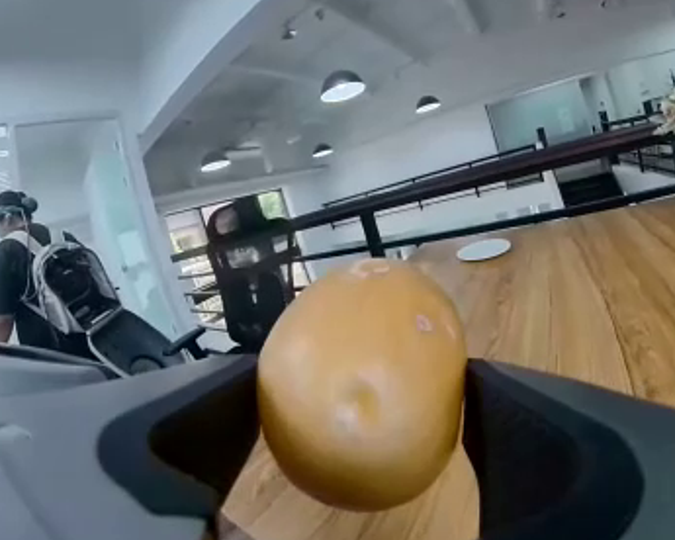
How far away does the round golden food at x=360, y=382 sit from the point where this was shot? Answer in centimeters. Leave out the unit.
7.5
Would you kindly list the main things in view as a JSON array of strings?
["round orange-yellow object", "gripper jaws", "wooden table", "white disc-shaped object", "office chair", "person with a backpack", "black railing", "ceiling lamps"]
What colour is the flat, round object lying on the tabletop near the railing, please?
White
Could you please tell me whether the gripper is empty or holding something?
Holding something
